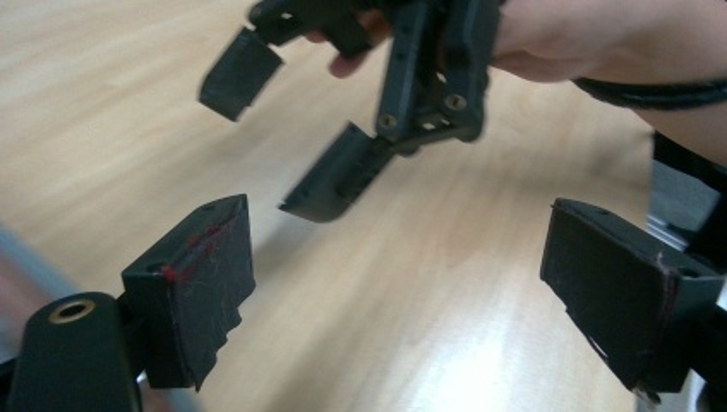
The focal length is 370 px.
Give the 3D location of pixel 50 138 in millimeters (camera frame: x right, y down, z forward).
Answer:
(-205, -44, 242)

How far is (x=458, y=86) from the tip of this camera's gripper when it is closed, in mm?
47

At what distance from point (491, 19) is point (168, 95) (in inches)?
10.03

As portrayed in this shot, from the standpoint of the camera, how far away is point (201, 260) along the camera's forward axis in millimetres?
71

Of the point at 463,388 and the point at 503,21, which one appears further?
the point at 463,388

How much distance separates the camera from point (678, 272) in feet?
0.21

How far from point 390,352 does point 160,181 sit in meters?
0.18

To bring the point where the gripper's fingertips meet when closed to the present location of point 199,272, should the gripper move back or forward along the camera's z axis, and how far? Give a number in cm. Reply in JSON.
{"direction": "back", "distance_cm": 4.3}

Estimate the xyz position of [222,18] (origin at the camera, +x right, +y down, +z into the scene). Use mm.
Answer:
(-139, -187, 367)

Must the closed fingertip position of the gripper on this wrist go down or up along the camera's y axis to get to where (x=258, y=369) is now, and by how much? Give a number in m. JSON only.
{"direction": "down", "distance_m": 0.074}

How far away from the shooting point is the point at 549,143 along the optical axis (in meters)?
0.34

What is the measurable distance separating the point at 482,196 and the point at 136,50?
31.2 centimetres

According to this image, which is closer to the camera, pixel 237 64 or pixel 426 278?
pixel 237 64

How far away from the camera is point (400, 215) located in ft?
0.85

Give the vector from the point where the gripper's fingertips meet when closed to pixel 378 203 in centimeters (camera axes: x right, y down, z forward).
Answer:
(0.1, -0.8, 14.8)

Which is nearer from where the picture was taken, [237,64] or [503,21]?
[503,21]

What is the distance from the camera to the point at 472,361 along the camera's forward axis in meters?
0.20

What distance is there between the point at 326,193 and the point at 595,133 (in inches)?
13.90

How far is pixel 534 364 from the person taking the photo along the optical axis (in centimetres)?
20.9

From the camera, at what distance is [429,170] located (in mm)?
291

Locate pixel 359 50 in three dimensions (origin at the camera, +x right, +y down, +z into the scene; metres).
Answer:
(-0.001, -0.081, 0.195)

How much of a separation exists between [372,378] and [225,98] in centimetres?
15.8

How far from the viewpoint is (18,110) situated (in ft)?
0.82

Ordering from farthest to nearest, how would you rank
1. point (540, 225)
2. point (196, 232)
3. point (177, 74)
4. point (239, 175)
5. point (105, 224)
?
point (177, 74), point (540, 225), point (239, 175), point (105, 224), point (196, 232)

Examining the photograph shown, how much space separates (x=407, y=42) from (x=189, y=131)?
0.20m

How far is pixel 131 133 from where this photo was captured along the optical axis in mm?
258

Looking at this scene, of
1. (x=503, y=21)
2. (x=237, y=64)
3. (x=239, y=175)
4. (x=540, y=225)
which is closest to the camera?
(x=503, y=21)
